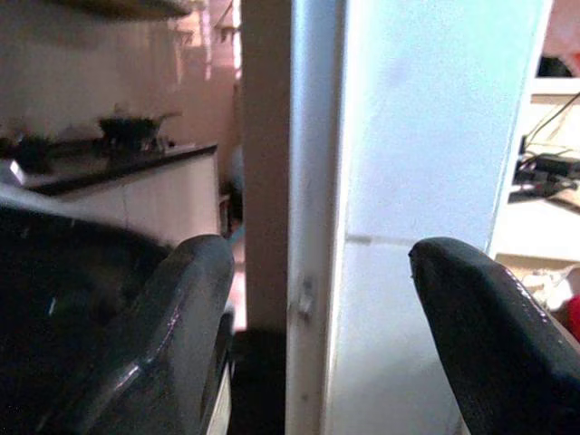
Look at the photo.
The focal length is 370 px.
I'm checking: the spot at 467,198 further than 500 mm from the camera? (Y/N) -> N.
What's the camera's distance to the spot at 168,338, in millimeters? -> Roughly 61 mm.
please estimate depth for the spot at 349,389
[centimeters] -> Roughly 44.7 cm.
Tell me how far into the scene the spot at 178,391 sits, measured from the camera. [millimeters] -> Roughly 65 mm.
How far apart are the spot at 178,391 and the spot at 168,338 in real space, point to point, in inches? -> Roughly 0.4 in.
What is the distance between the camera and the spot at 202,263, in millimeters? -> Roughly 82 mm.
